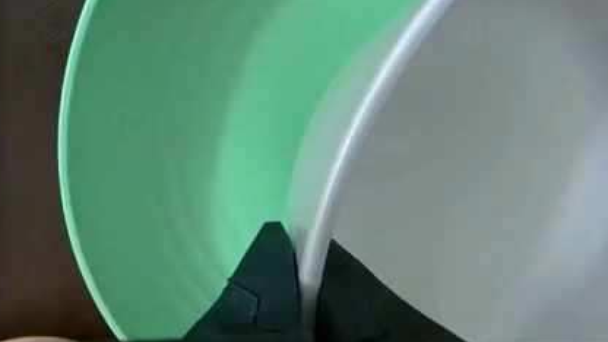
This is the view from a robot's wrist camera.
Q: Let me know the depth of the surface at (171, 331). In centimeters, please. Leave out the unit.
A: 16.9
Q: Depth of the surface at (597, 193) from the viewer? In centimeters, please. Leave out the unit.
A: 17.5
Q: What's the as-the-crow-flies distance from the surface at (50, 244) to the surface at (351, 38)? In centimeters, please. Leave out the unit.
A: 13.9
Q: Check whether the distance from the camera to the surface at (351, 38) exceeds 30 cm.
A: no
